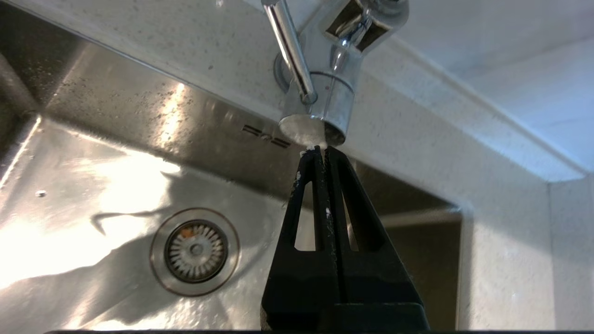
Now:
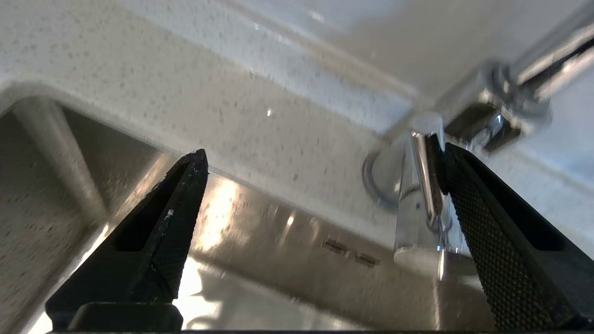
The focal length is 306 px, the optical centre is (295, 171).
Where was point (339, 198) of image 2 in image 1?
[247, 85]
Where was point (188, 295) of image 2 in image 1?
[132, 179]
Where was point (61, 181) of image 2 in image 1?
out of view
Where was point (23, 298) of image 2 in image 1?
out of view
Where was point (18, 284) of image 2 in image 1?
out of view
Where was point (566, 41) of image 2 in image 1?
out of view
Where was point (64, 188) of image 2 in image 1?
out of view
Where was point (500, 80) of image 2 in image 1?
out of view
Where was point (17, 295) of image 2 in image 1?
out of view
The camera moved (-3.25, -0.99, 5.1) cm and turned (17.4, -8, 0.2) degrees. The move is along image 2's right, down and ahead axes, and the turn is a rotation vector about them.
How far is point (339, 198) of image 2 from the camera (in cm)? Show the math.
Same point in image 1: (247, 85)
Lens distortion: small
With the camera's turn undone = (247, 85) rotated by (-17.4, 8, -0.2) degrees = (291, 181)
Disparity in x = 291 - 339 = -48 px
Pixels from centre = 291 - 295 = -4 px
Depth = (focal length * move right - pixels from centre * move ahead) / disparity = (306 * (-3.25) - (-4) * 5.1) / (-48) = (-994.5 - (-20.4)) / (-48) = -974.1 / (-48) = 20.3 cm
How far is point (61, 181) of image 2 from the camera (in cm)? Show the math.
Same point in image 1: out of view, so can't triangulate
Estimated depth ≈ 25.4 cm
